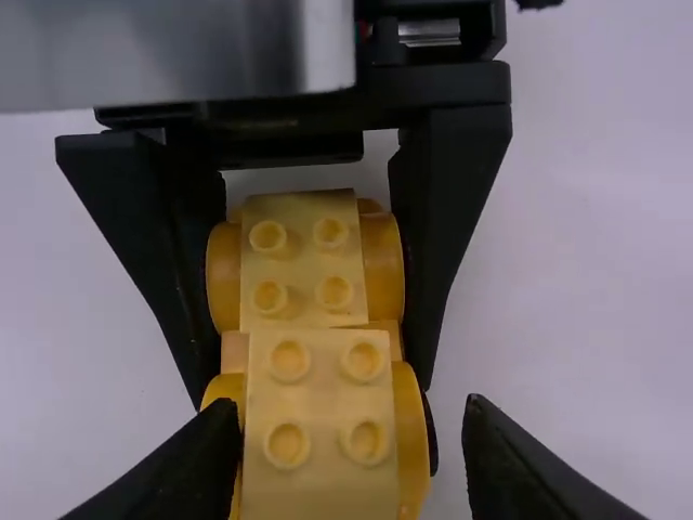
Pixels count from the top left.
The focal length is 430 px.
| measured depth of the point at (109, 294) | 14.8 centimetres |
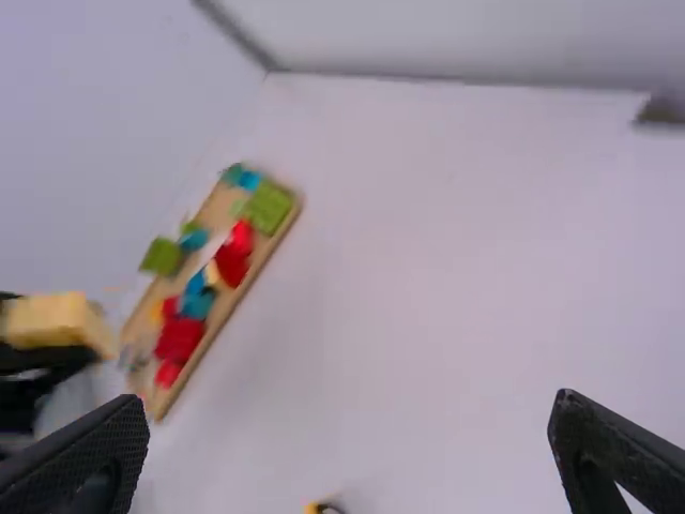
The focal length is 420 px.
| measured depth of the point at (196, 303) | 57.2 centimetres |
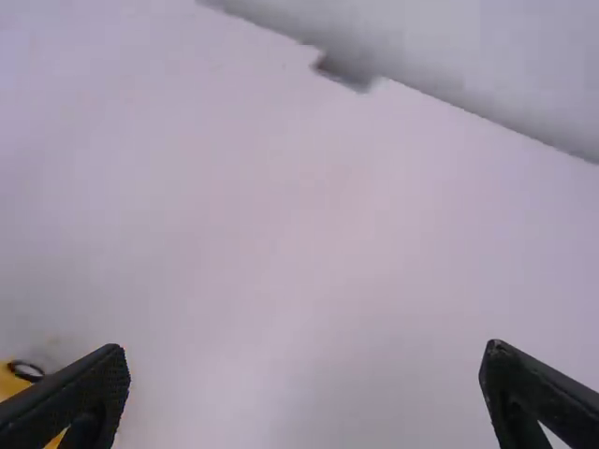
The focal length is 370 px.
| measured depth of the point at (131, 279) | 29.7 centimetres |
